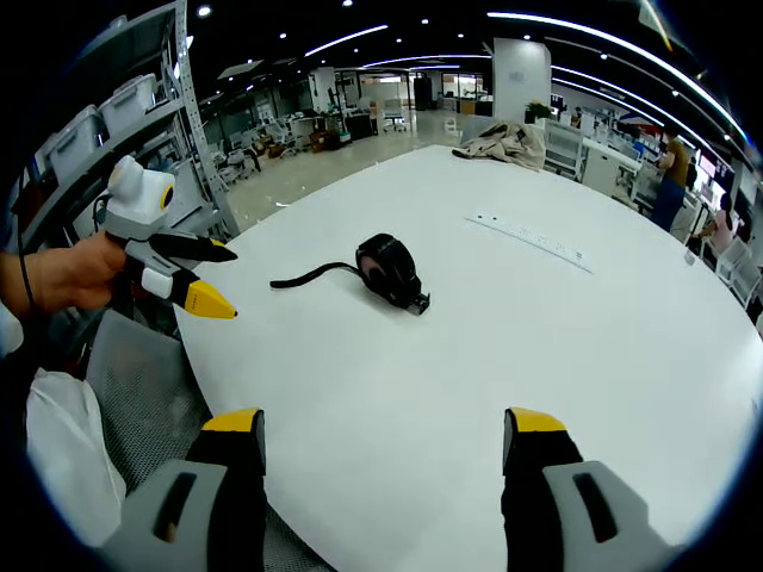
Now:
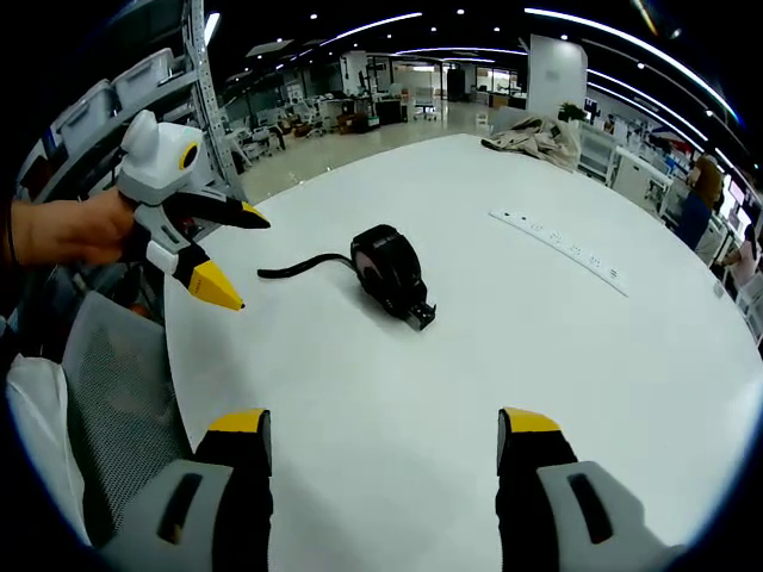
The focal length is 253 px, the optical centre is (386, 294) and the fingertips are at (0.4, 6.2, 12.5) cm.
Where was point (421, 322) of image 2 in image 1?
[420, 308]
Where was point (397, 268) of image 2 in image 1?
[397, 266]
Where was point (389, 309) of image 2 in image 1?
[392, 300]
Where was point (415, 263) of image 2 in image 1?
[410, 262]
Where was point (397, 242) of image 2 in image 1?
[395, 246]
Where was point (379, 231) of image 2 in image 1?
[380, 239]
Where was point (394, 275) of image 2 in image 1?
[395, 272]
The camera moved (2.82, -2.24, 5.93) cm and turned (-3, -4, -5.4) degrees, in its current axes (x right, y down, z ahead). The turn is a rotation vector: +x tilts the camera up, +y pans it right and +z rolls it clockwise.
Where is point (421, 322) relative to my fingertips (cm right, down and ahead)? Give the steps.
Match in image 1: (420, 308)
Lens distortion: small
With the camera's turn undone = (420, 308) rotated by (3, 4, 5.4) degrees = (437, 299)
Disparity in y = 299 − 322 = -23 px
Pixels from centre = 299 − 294 = 5 px
Depth = (focal length × move down − pixels from centre × move ahead) / disparity = (253 × (-2.24) − 5 × 5.93) / (-23) = (-566.72 − 29.65) / (-23) = -596.37 / (-23) = 25.9 cm
Right of the camera = (x − centre x) × depth / focal length = (421 − 386) × 25.9 / 253 = 3.6 cm
Down from the camera = (y − centre y) × depth / focal length = (322 − 294) × 25.9 / 253 = 2.9 cm
From the fingertips = (right, down, depth) − fingertips = (3.6, 2.9, 25.9) − (0.4, 6.2, 12.5) = (3.2, -3.3, 13.4) cm
Between the fingers? no
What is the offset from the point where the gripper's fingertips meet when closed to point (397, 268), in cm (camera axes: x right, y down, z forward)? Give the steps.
Match in image 1: (397, 266)
Lens distortion: small
With the camera's turn undone = (397, 266) rotated by (3, 4, 5.4) degrees = (418, 254)
Disparity in x = 418 − 397 = 21 px
Pixels from centre = 418 − 386 = 32 px
Depth = (focal length × move right − pixels from centre × move ahead) / disparity = (253 × 2.82 − 32 × 5.93) / 21 = (713.46 − 189.76) / 21 = 523.7 / 21 = 24.9 cm
Right of the camera = (x − centre x) × depth / focal length = (397 − 386) × 24.9 / 253 = 1.1 cm
Down from the camera = (y − centre y) × depth / focal length = (268 − 294) × 24.9 / 253 = -2.6 cm
From the fingertips = (right, down, depth) − fingertips = (1.1, -2.6, 24.9) − (0.4, 6.2, 12.5) = (0.7, -8.8, 12.4) cm
Between the fingers? no
